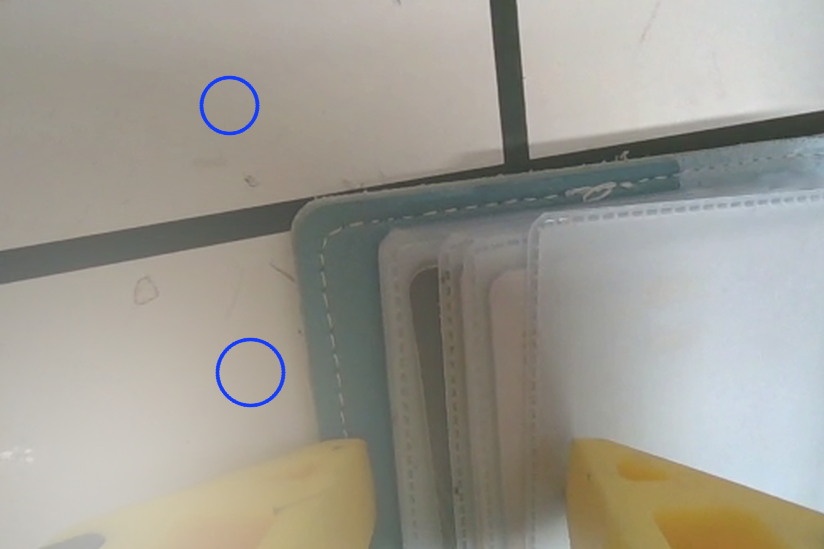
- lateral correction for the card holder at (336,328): Left
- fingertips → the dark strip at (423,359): 1.9 cm
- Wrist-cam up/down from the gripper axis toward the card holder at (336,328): Up
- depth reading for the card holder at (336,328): 8.6 cm
